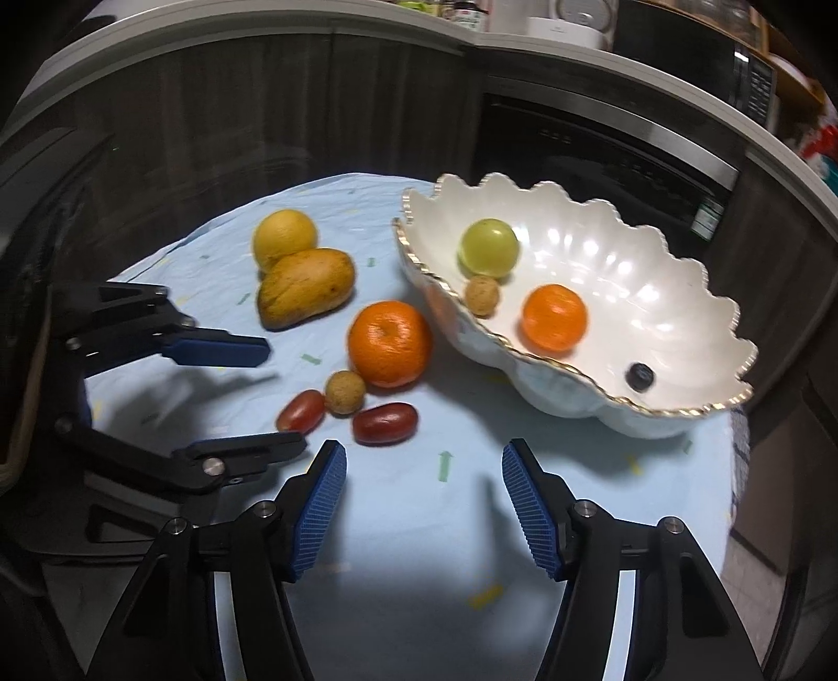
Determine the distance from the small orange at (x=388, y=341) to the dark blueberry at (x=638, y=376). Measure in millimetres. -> approx. 163 millimetres
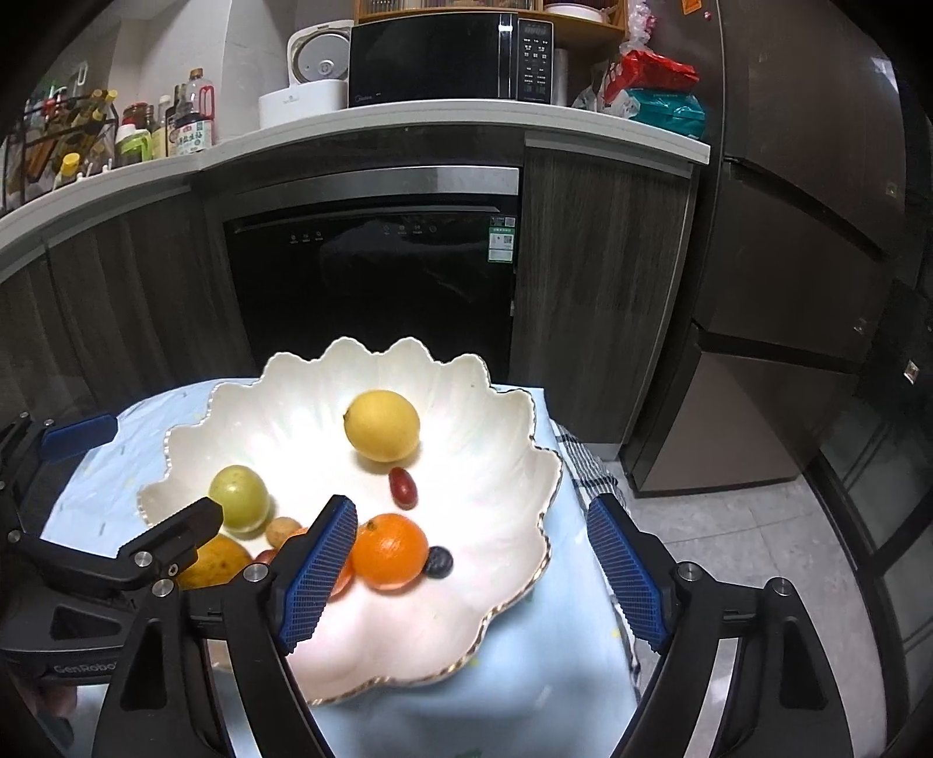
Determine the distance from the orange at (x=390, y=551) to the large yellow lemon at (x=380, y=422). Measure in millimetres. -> approx. 95 millimetres
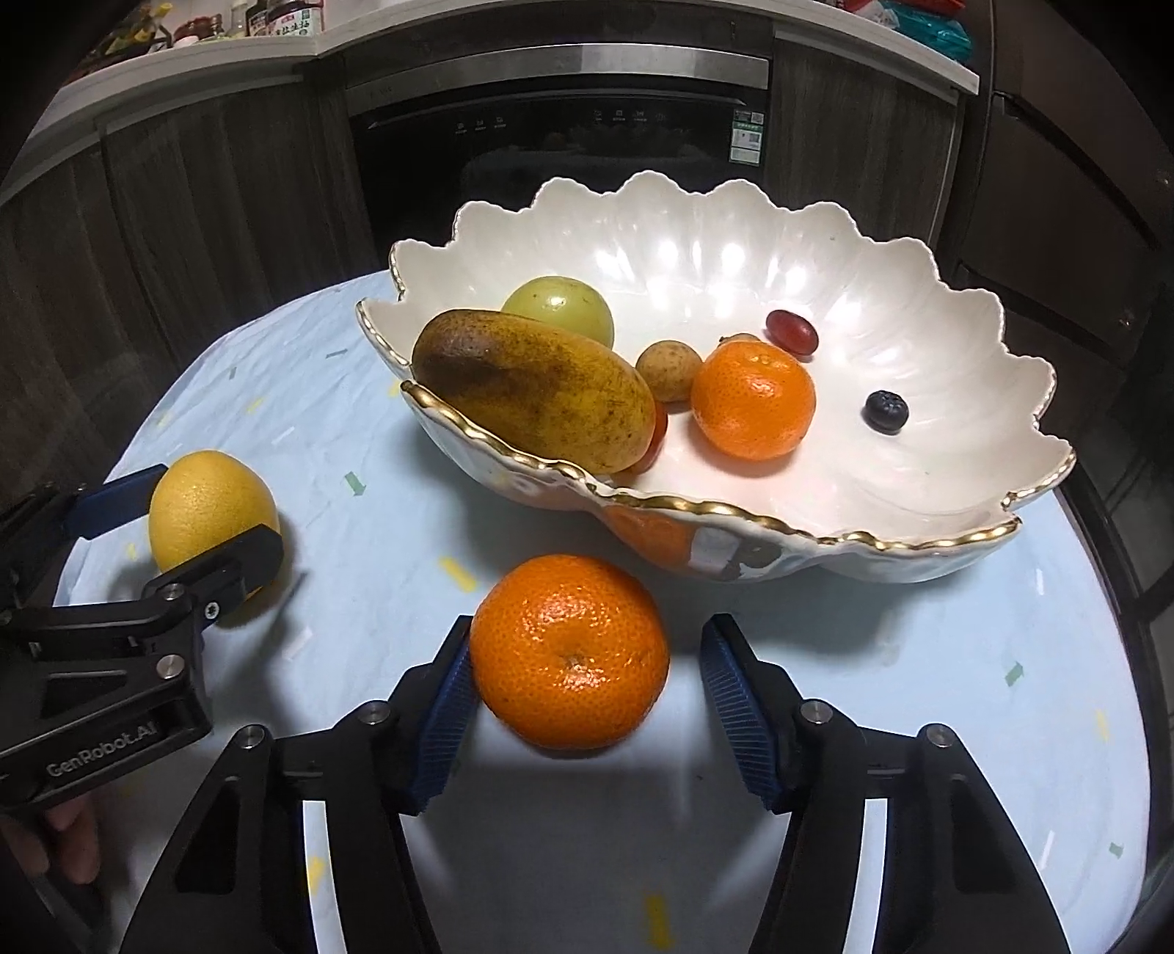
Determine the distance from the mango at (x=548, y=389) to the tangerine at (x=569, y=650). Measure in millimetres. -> approx. 56 millimetres
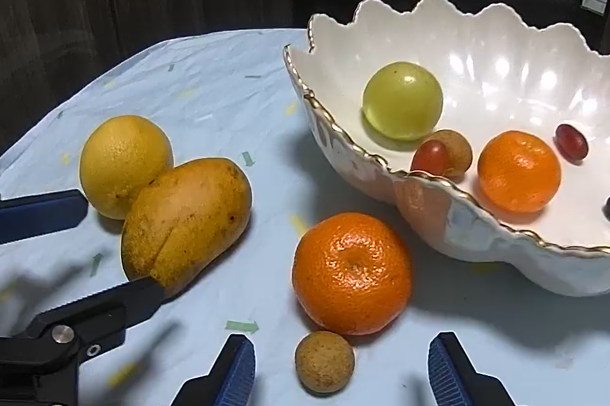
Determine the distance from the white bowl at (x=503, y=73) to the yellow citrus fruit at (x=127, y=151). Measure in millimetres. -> approx. 284 millimetres
